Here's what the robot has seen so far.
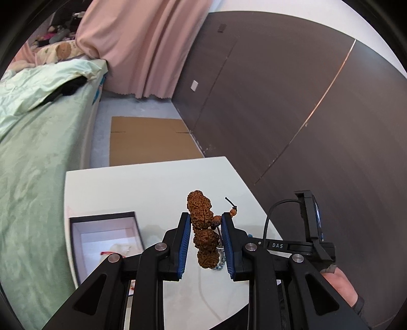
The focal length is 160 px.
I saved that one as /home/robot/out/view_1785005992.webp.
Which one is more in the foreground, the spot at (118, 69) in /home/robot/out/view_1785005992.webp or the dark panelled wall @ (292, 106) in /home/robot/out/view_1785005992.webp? the dark panelled wall @ (292, 106) in /home/robot/out/view_1785005992.webp
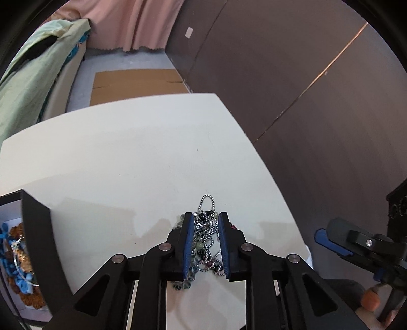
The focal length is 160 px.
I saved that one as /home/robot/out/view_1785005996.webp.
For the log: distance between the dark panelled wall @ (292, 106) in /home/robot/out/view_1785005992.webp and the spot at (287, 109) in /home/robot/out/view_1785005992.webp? roughly 28 millimetres
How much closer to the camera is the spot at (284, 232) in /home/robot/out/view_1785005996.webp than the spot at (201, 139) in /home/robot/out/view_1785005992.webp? 1007 millimetres
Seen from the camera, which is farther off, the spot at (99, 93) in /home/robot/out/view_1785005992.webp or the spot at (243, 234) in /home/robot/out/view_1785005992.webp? the spot at (99, 93) in /home/robot/out/view_1785005992.webp
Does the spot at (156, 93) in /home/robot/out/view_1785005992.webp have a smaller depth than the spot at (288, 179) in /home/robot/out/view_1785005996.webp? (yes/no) no
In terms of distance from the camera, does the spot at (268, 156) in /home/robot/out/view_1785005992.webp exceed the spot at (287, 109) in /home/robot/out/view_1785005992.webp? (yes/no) yes
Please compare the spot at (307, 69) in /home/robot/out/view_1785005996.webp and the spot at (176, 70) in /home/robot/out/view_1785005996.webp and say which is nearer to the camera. the spot at (307, 69) in /home/robot/out/view_1785005996.webp
